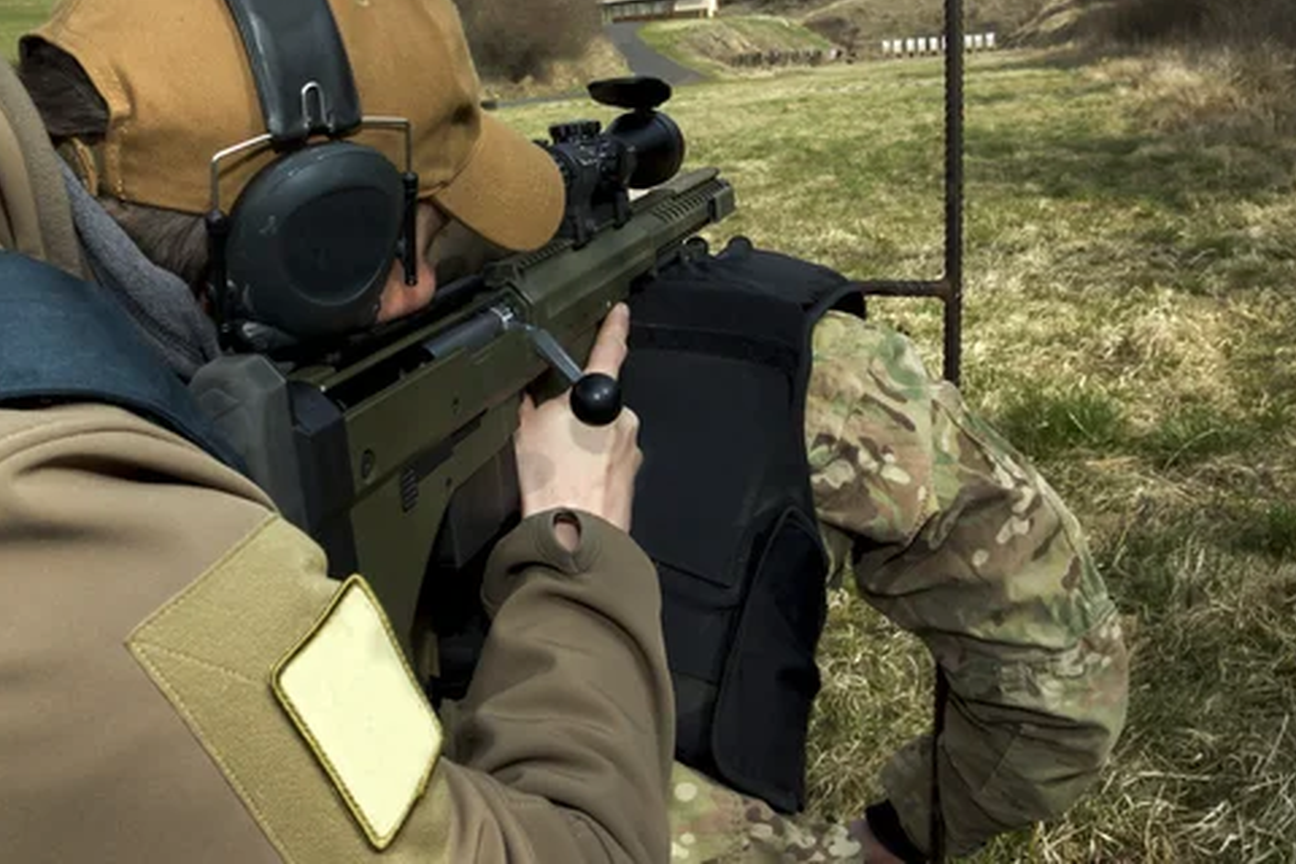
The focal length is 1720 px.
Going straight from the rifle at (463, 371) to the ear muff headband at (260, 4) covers 25.7 centimeters.
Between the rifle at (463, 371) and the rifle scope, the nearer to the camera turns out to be the rifle.
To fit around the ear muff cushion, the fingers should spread 7.9 centimeters.
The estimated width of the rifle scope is 8.4 centimeters.
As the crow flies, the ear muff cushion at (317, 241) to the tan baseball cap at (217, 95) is 8.4 centimeters.
